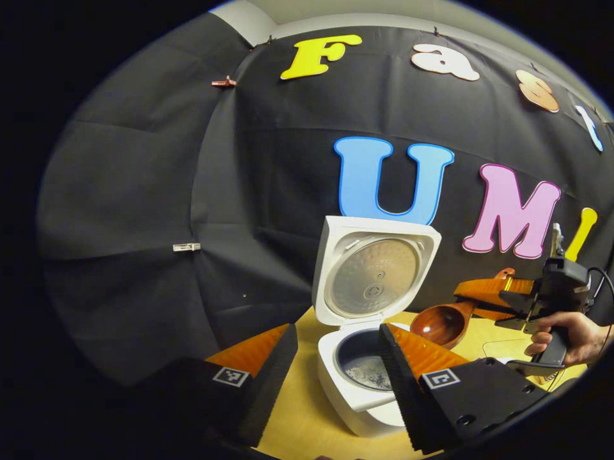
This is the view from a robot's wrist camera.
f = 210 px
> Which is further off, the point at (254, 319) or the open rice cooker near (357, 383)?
the point at (254, 319)
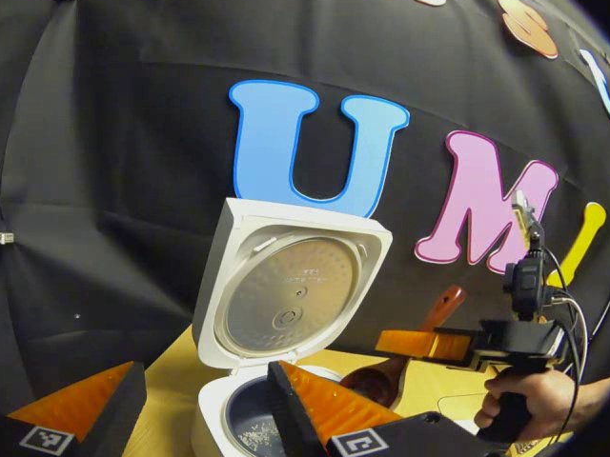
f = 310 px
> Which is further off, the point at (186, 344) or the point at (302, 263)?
the point at (186, 344)
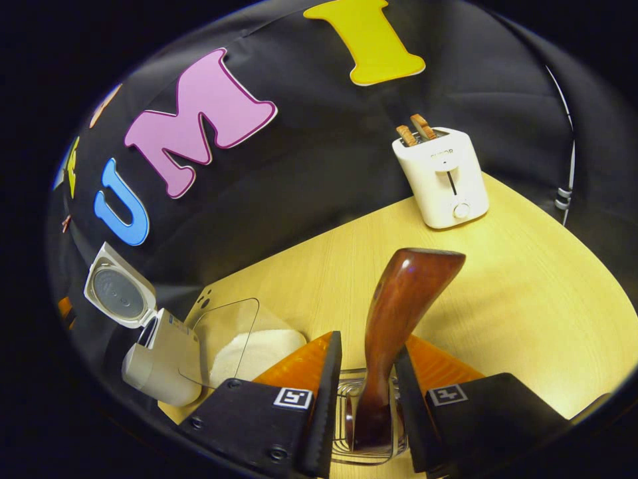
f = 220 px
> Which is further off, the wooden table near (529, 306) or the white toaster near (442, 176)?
the white toaster
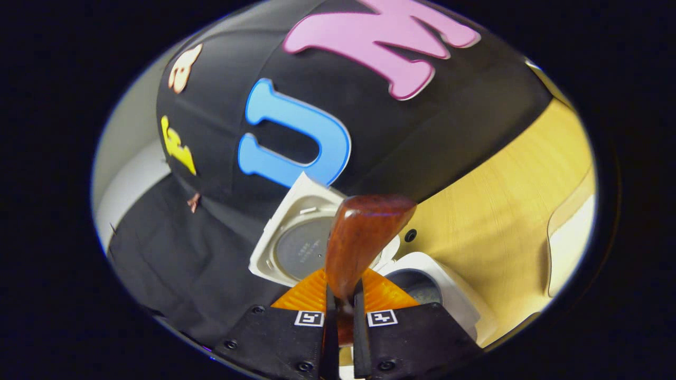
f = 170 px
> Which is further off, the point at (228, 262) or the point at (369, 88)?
the point at (228, 262)
